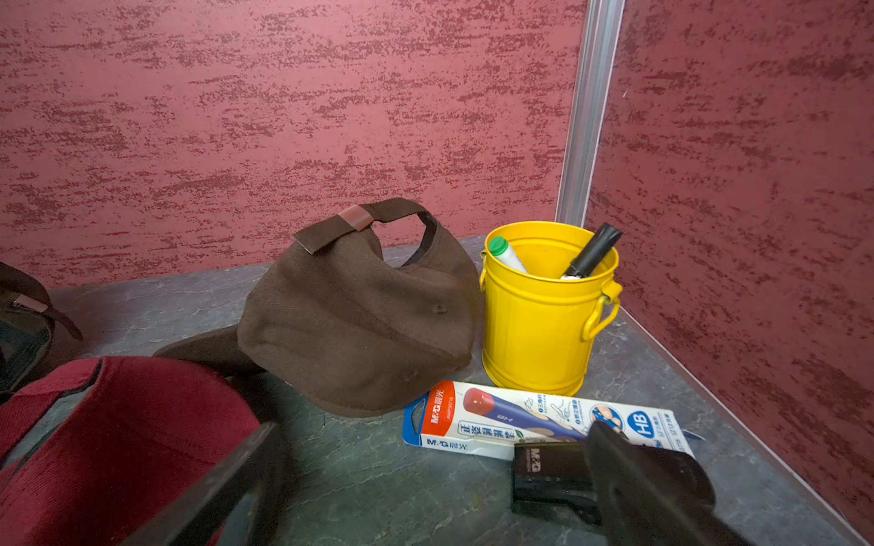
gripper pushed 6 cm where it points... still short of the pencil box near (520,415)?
Yes.
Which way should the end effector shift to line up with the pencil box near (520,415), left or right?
Right.
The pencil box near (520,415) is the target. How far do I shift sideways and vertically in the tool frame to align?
Right 6.2 cm, down 11.0 cm.
